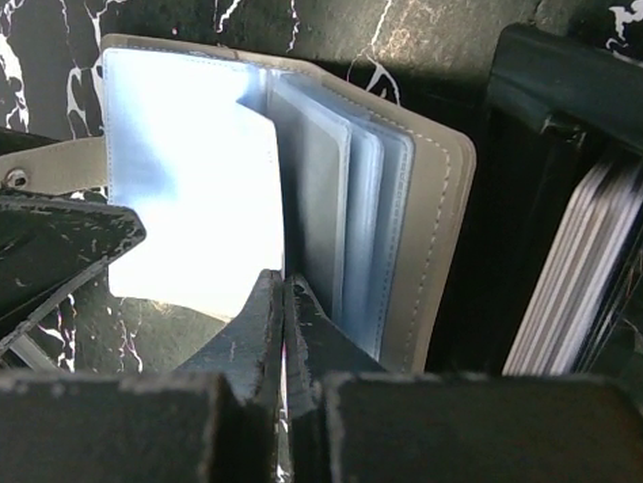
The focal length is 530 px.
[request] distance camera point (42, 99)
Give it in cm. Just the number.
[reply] 22.5
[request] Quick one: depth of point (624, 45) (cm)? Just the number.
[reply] 11.9
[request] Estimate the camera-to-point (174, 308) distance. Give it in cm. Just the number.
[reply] 23.7
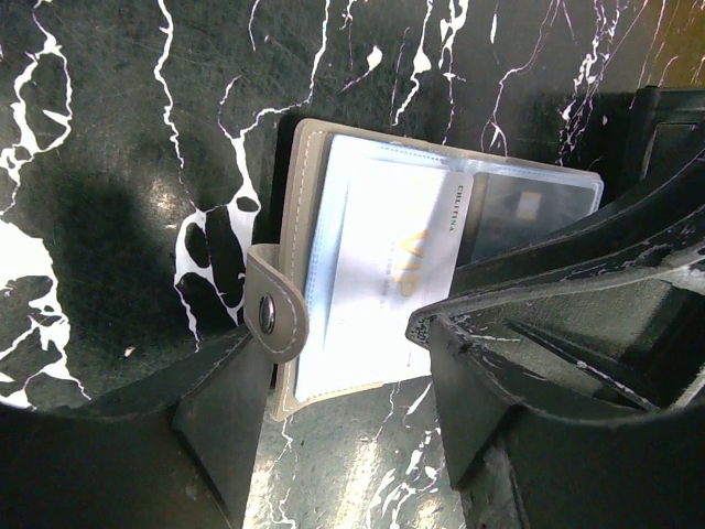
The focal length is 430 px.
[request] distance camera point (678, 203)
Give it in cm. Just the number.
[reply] 14.2
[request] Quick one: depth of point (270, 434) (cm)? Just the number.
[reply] 16.8
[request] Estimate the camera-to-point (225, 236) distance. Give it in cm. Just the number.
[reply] 13.5
